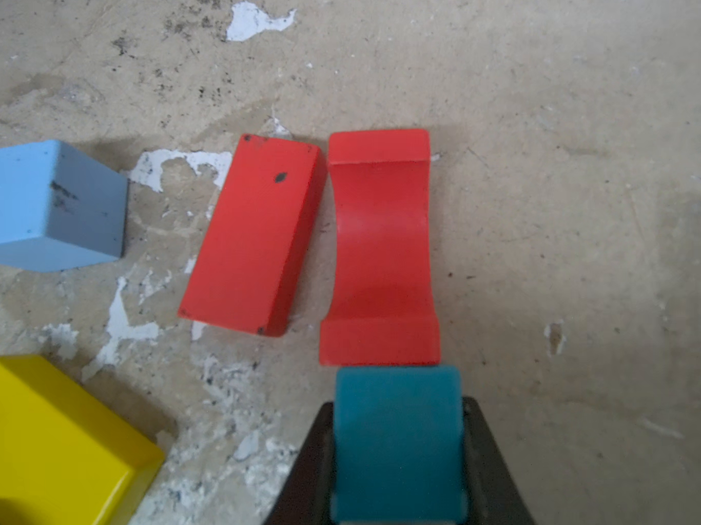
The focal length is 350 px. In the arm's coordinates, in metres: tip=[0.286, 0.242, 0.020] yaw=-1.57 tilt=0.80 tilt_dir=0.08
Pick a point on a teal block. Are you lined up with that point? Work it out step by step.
Teal block: pixel (396, 443)
Going straight down, the gripper lands at: (385, 424)
Error right in the image: about 0.004 m
Error up in the image: about -0.001 m
Image right, in the arm's axes = (cos(yaw), sin(yaw)) = (cos(-1.57), sin(-1.57)) = (0.001, -1.000)
Image up, in the arm's axes = (-sin(yaw), cos(yaw)) = (1.000, 0.001)
Move = error right * image right + error up * image up = 0.004 * (0.001, -1.000) + (-0.001) * (1.000, 0.001) = (-0.001, -0.004) m
Goal = tip + move = (0.286, 0.242) + (-0.001, -0.004) = (0.285, 0.238) m
Length of the move = sqrt((-0.001)^2 + (-0.004)^2) = 0.004 m
Lined up (within 0.02 m)? 0.004 < 0.02, so yes
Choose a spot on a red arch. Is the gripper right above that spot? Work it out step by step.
Red arch: pixel (379, 245)
Going straight down, the gripper lands at: (385, 424)
Error right in the image: about -0.002 m
Error up in the image: about 0.047 m
Image right, in the arm's axes = (cos(yaw), sin(yaw)) = (cos(-1.57), sin(-1.57)) = (0.001, -1.000)
Image up, in the arm's axes = (-sin(yaw), cos(yaw)) = (1.000, 0.001)
Move = error right * image right + error up * image up = -0.002 * (0.001, -1.000) + 0.047 * (1.000, 0.001) = (0.047, 0.002) m
Goal = tip + move = (0.286, 0.242) + (0.047, 0.002) = (0.333, 0.244) m
Length of the move = sqrt(0.047^2 + 0.002^2) = 0.047 m
Lined up (within 0.02 m)? 0.047 >= 0.02, so no
